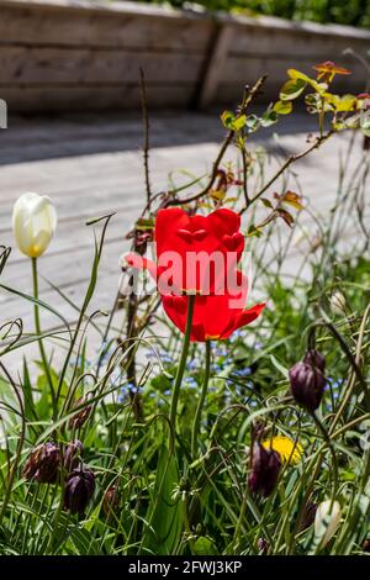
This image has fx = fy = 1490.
[request] What's the distance to pixel (48, 467) from the camera position? Answer in a sentence.
[reply] The camera is 1008 millimetres from pixel (48, 467).
[request] The green leaf located at (164, 509) vs the thin twig located at (146, 137): is the first one farther from the camera? (yes/no)
[reply] No
[request] Give me the range from the camera to pixel (184, 273). Tell me briefly.
[reply] Roughly 986 millimetres.
[request] Taking depth into account, what's the distance between the thin twig located at (146, 137) and pixel (184, 273)? Tell me briefly.
[reply] Close to 350 millimetres.
[request] Which one is more distant from the lens: pixel (280, 306) or pixel (184, 264)? Answer in a sentence.
[reply] It would be pixel (280, 306).
[request] How far from the green leaf located at (164, 509) is pixel (48, 467)? Tell me briefly.
[reply] Around 155 millimetres, point to point.
